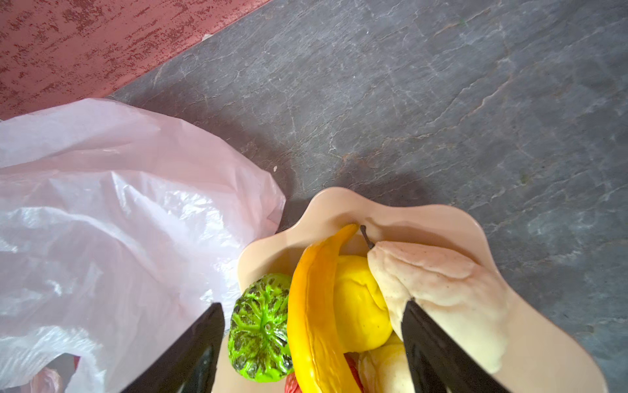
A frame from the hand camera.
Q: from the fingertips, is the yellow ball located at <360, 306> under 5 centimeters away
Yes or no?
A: No
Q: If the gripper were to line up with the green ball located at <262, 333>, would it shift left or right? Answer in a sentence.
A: Horizontally, the green ball located at <262, 333> is offset from the gripper to the left.
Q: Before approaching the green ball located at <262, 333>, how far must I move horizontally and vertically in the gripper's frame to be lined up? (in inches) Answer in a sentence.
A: In the end effector's frame, pointing the fingers straight at the green ball located at <262, 333> calls for a shift of 1.3 inches to the left and 2.6 inches down.
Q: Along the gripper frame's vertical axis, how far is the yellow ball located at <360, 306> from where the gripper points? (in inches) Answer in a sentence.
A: In the gripper frame, the vertical correction needed to align with the yellow ball located at <360, 306> is 2.1 inches down.
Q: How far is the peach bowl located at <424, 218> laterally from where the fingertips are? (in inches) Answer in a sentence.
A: With respect to the gripper tips, the lateral displacement of the peach bowl located at <424, 218> is 3.5 inches to the right.
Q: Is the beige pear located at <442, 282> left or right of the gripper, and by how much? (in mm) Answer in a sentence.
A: Compared with the fingertips, the beige pear located at <442, 282> sits off to the side by 78 millimeters to the right.
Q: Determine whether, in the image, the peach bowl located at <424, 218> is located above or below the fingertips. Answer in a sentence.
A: In the image, the peach bowl located at <424, 218> is above the fingertips.
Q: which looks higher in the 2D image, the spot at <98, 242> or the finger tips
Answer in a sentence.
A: In the 2D image, the spot at <98, 242> appears higher than the finger tips.
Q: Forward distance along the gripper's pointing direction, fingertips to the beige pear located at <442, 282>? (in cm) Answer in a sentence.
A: Only counting the approach direction, the beige pear located at <442, 282> is forward of the fingertip plane by 2.9 centimeters.
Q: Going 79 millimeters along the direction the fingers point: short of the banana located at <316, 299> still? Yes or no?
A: No
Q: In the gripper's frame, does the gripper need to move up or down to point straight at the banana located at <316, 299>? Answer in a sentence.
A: To aim directly at the banana located at <316, 299>, the end effector must shift, in its own frame, down.
